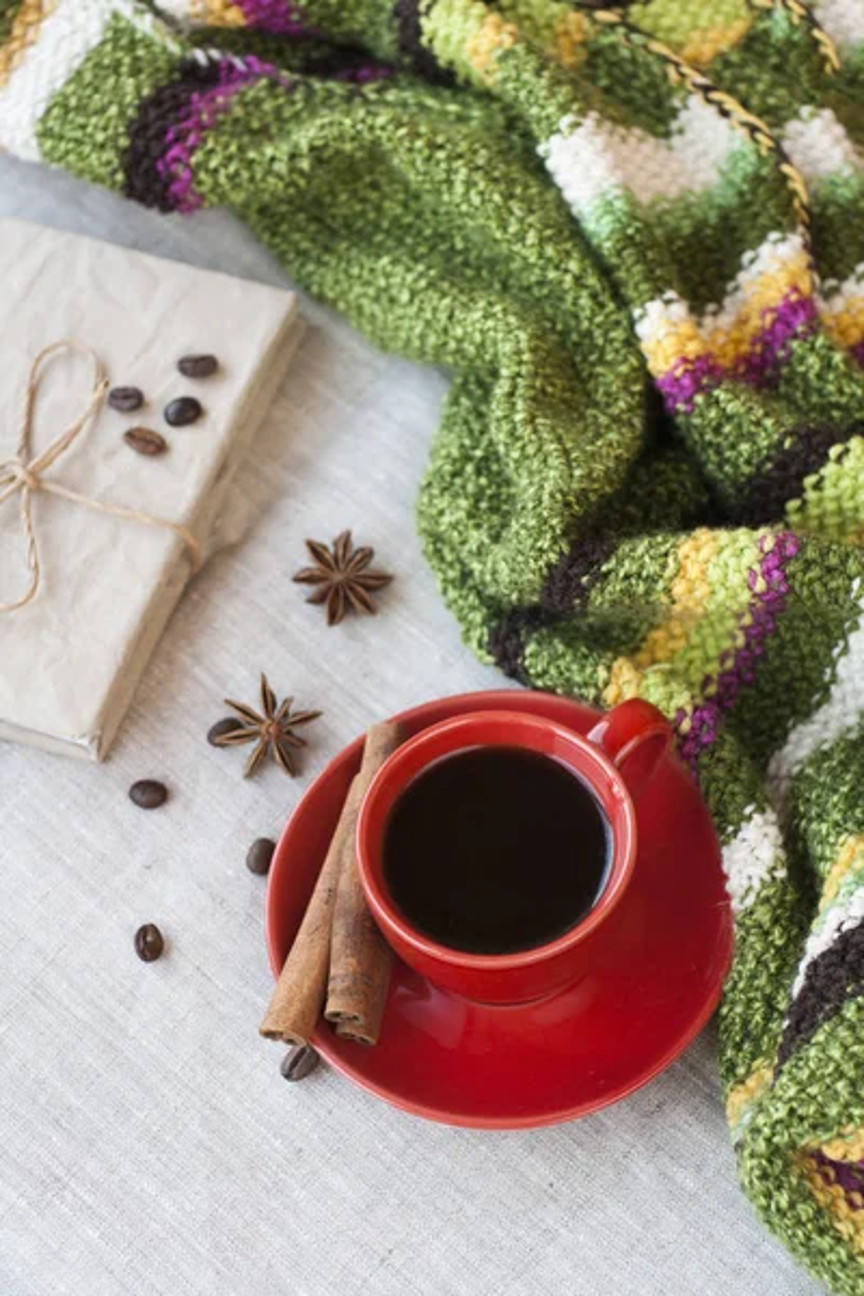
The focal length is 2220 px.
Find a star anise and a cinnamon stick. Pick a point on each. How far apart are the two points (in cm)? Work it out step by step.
Star anise: pixel (266, 731), depth ≈ 72.5 cm
Cinnamon stick: pixel (359, 932), depth ≈ 65.6 cm
Difference across the image ≈ 6.5 cm
Depth difference = 72.5 - 65.6 = 6.9 cm
Distance = √(difference across the image² + depth difference²) = √(6.5² + 6.9²) = 9.5 cm
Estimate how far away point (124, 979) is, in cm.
69.6
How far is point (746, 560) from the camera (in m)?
0.701
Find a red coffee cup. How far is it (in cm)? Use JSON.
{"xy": [614, 795], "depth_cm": 64.3}
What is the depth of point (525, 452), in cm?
73.1
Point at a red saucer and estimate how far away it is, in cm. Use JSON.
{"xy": [564, 1024], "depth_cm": 66.0}
